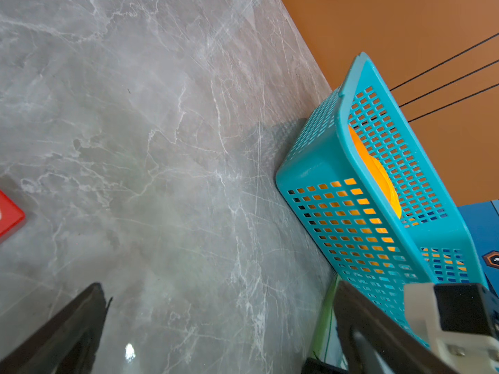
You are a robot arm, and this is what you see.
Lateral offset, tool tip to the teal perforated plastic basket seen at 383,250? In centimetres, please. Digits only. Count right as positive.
15.2
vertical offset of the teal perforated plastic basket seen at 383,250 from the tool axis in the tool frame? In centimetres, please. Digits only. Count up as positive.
-7.9
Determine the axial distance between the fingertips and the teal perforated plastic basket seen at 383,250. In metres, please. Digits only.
0.096
